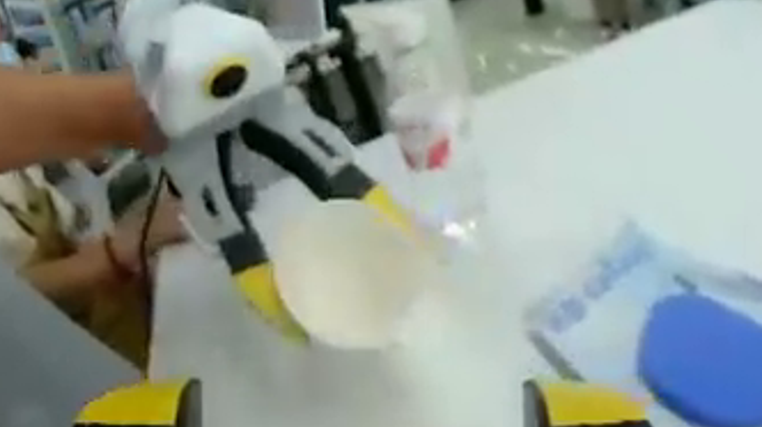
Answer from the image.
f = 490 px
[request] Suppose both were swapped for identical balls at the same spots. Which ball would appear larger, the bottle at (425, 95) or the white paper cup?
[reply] the white paper cup
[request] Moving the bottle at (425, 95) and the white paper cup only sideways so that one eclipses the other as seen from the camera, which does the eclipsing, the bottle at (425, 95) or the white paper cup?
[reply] the white paper cup
